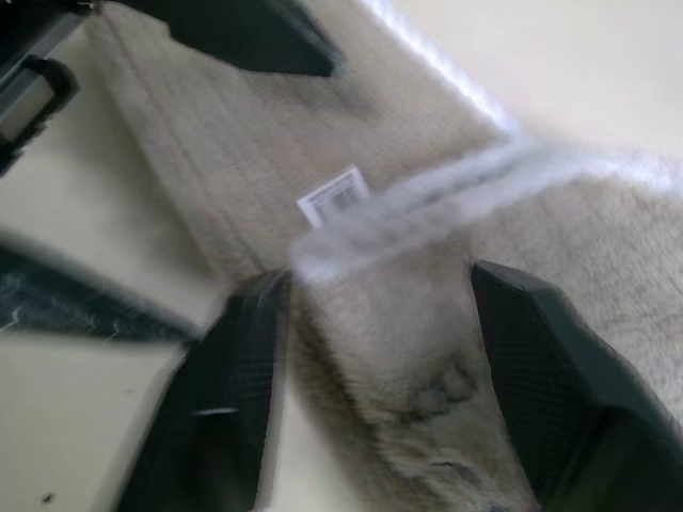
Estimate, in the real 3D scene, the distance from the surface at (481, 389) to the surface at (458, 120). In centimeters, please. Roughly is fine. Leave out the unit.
9

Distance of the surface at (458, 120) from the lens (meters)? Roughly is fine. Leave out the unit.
0.13

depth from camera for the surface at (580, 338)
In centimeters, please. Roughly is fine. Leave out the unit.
7

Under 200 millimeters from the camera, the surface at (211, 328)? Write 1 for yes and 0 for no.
1

